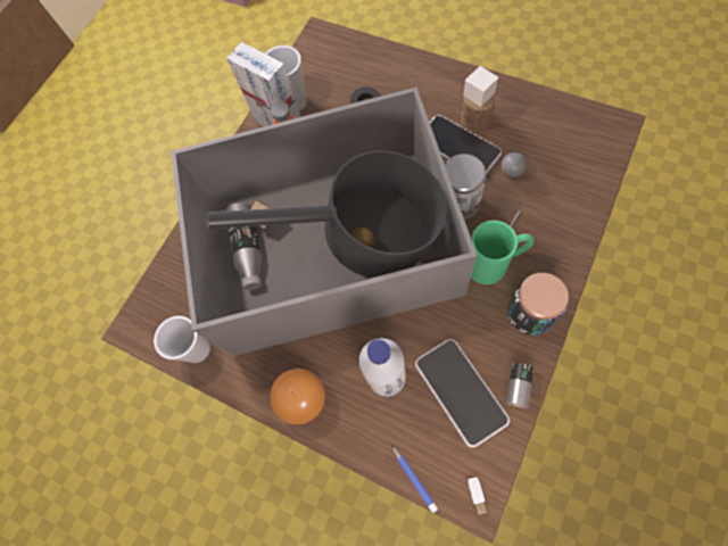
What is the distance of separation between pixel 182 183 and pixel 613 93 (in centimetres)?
181.4

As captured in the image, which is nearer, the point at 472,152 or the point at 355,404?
the point at 355,404

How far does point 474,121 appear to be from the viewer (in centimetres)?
93.7

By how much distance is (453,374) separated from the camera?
0.802 metres

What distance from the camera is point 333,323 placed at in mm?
823

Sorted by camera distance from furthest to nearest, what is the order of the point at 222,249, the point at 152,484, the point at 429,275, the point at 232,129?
the point at 232,129 → the point at 152,484 → the point at 222,249 → the point at 429,275

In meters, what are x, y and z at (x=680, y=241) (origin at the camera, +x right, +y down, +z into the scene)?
(1.083, -0.107, 1.752)

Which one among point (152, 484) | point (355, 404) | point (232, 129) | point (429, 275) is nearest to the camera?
point (429, 275)

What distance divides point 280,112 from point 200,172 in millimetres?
168

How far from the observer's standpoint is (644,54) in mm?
2044

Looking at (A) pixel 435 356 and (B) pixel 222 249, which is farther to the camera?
(B) pixel 222 249

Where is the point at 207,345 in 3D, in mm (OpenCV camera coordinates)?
(-259, 120, 849)

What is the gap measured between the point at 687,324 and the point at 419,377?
1269 mm

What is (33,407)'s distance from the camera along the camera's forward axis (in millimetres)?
1754

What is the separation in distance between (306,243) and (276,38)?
1686mm

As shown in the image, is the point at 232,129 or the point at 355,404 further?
the point at 232,129

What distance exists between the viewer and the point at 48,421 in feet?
5.682

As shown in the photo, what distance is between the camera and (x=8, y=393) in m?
1.781

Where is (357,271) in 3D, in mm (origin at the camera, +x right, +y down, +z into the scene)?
(-9, -3, 770)

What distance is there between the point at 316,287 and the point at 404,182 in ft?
0.762

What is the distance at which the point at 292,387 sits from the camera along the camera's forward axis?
75.1 centimetres

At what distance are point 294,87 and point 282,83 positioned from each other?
0.082m

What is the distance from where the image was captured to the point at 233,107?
7.019ft
